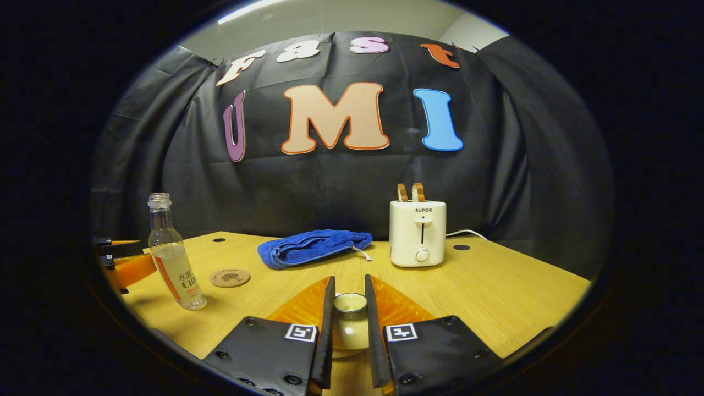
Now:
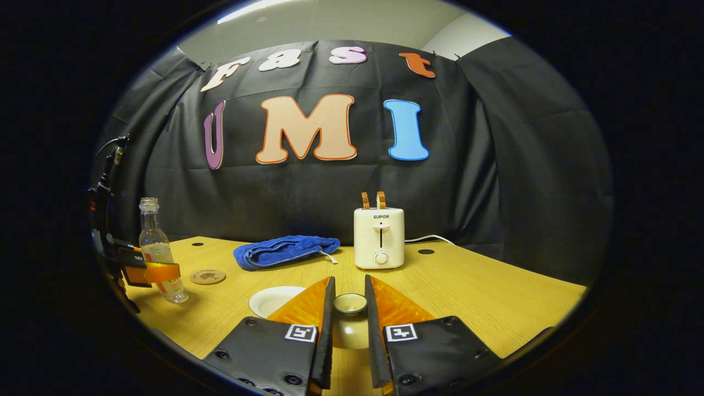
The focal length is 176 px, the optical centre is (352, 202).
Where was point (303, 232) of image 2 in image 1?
[332, 226]
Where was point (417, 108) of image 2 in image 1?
[447, 97]
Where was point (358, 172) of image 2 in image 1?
[391, 162]
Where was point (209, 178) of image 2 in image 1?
[231, 171]
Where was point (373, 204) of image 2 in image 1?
[409, 197]
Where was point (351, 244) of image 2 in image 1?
[384, 239]
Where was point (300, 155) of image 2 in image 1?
[329, 144]
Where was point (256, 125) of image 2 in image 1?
[280, 115]
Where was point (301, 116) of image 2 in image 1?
[328, 105]
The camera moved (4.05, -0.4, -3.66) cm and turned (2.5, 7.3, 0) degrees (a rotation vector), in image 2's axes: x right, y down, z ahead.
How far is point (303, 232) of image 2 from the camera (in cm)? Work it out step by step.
Match in image 1: (332, 226)
Lens distortion: small
Without the rotation = (332, 226) rotated by (-2.5, -7.3, 0) degrees = (309, 235)
Parallax in x = 309 - 303 = 6 px, too small to triangulate
Estimated depth: about 68.5 cm
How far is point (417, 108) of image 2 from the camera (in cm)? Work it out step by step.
Match in image 1: (447, 97)
Lens distortion: too large to triangulate
Estimated depth: about 66.6 cm
